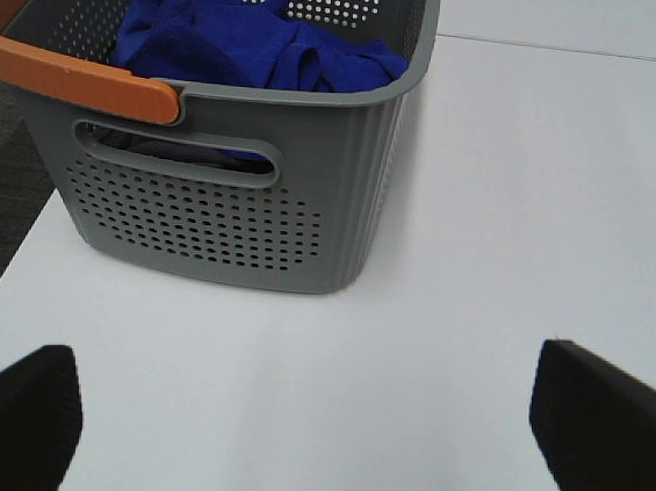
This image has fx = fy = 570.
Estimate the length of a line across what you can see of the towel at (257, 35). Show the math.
Actual size ≈ 25.2 cm
Edges: (123, 22), (389, 48)
Size in pixels = √((389 - 123)² + (48 - 22)²) = 267 px
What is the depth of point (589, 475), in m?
0.102
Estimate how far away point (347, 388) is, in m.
0.387
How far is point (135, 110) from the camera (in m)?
0.294
